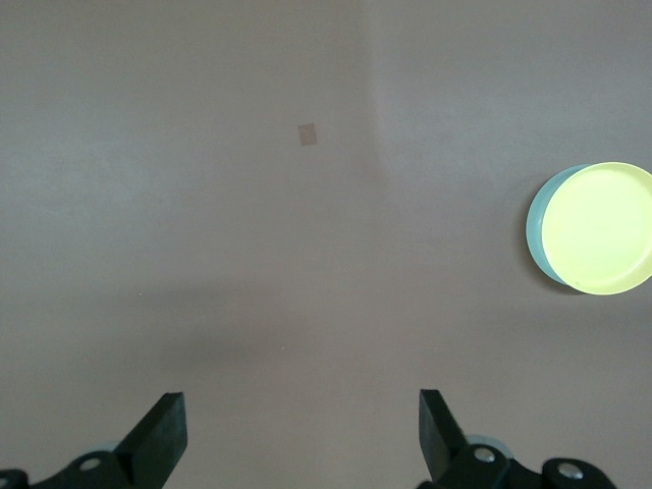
### Where along the depth axis is the surface at (16, 422), counting from the camera?
61.3 cm

### Where in the image do you see a yellow plate, and how far from the camera (in cm)?
(598, 228), 56.5 cm

